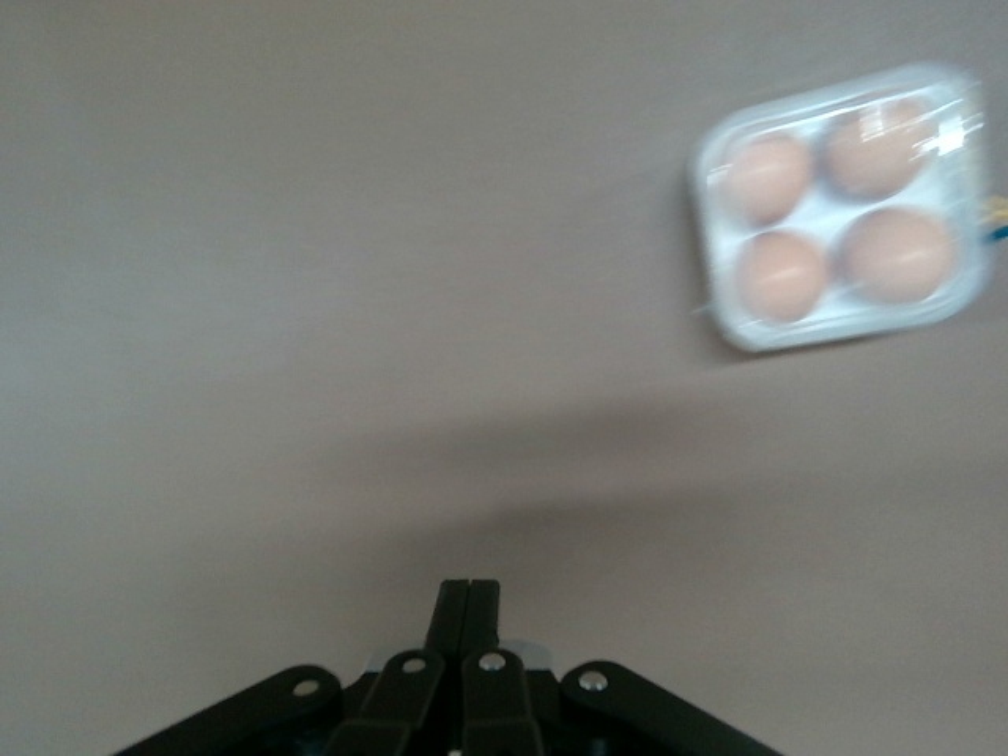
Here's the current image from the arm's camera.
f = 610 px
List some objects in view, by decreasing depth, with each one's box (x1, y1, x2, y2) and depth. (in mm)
- clear plastic egg carton: [693, 65, 988, 351], 246 mm
- brown egg: [737, 232, 828, 323], 246 mm
- brown egg: [723, 134, 813, 225], 242 mm
- brown egg: [841, 208, 958, 304], 233 mm
- brown egg: [825, 99, 936, 198], 229 mm

